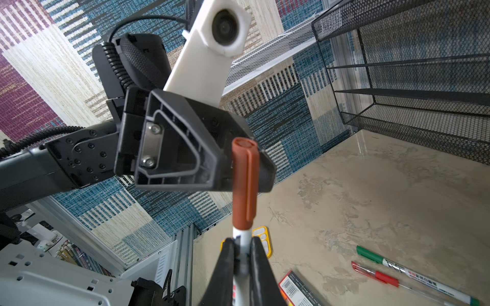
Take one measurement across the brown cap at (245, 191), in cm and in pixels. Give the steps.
Physical size ≈ 4.2 cm
Edges: (245, 138), (246, 229)
Size in the image = √((246 - 245)² + (229 - 138)²) = 91 px
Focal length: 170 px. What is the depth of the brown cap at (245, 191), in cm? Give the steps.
Depth = focal length · physical size / size in the image = 170 · 4.2 / 91 = 7.8 cm
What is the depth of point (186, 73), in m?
0.135
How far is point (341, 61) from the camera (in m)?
0.577
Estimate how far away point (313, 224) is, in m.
0.424
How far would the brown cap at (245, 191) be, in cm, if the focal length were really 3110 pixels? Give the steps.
Depth = focal length · physical size / size in the image = 3110 · 4.2 / 91 = 143.5 cm
